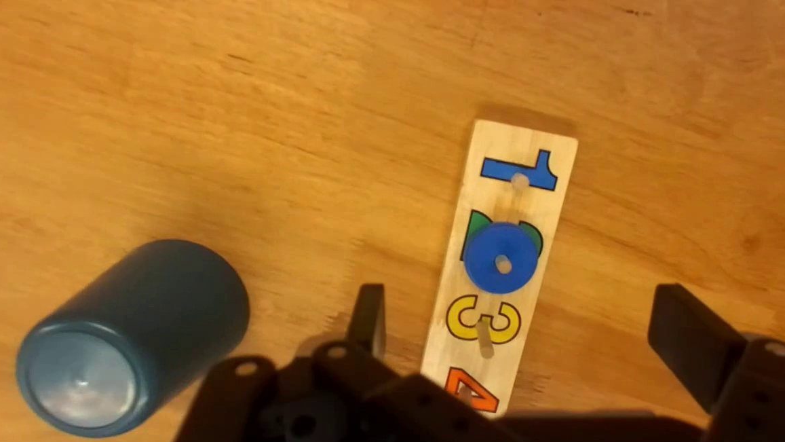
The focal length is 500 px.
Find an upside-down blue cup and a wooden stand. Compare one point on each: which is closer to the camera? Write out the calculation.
Upside-down blue cup: pixel (153, 313), depth ≈ 21.3 cm
Wooden stand: pixel (492, 197), depth ≈ 26.4 cm
Compare the depths: 21.3 < 26.4
Closer: upside-down blue cup
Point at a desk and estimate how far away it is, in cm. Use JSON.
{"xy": [302, 122], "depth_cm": 25.9}
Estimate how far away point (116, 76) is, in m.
0.25
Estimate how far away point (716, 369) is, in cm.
12.8
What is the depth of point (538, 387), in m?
0.30
